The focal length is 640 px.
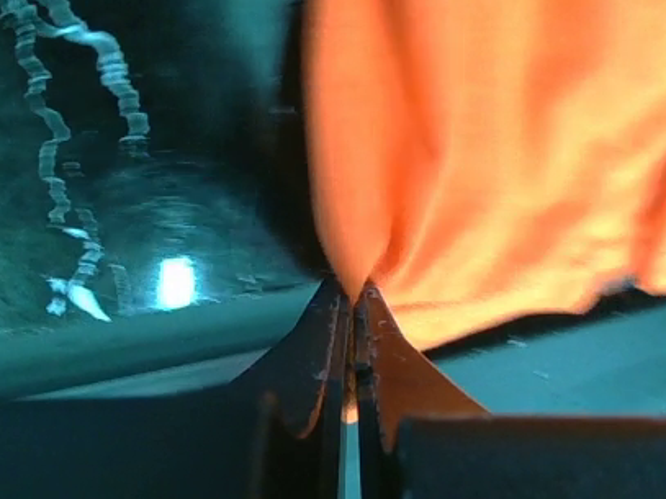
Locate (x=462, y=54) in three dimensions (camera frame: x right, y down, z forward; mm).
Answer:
(27, -41, 132)

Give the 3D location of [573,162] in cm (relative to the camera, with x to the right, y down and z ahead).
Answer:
(6.4, -2.3, 16.6)

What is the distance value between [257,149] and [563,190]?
8.5cm

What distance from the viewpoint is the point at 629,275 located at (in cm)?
21.8

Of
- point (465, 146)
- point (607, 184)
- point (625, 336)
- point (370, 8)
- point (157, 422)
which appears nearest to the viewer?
point (157, 422)

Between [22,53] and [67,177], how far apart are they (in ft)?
0.085

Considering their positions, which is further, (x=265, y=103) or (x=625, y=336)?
(x=625, y=336)

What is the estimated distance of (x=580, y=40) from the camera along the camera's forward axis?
5.71 inches

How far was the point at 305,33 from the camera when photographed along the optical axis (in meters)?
0.128

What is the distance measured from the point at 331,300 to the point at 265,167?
3.4 cm

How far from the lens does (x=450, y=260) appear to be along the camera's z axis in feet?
0.541

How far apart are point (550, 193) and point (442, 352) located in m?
0.068

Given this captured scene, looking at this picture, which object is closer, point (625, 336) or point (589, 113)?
point (589, 113)

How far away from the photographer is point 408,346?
0.103 metres

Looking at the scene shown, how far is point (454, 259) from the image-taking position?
16.5 centimetres

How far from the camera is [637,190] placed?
7.33 inches

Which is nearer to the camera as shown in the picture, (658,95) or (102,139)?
(102,139)

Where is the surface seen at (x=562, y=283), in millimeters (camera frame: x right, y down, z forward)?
(72, 11, 198)

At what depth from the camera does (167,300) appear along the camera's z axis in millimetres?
156

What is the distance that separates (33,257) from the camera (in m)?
0.135

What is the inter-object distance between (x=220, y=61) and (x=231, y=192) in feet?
0.102

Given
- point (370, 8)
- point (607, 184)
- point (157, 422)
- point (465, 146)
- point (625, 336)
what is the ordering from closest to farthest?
point (157, 422)
point (370, 8)
point (465, 146)
point (607, 184)
point (625, 336)

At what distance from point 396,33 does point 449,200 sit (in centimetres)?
4.3
